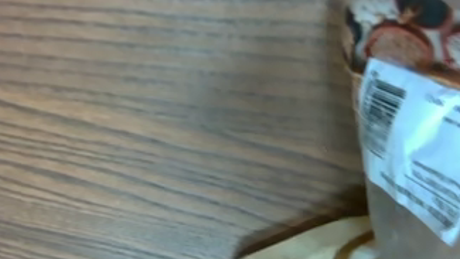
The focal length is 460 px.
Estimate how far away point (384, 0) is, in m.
0.17
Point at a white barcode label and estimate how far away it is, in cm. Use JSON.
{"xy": [436, 133], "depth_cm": 12.7}
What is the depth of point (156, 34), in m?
0.20
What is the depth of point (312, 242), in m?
0.21
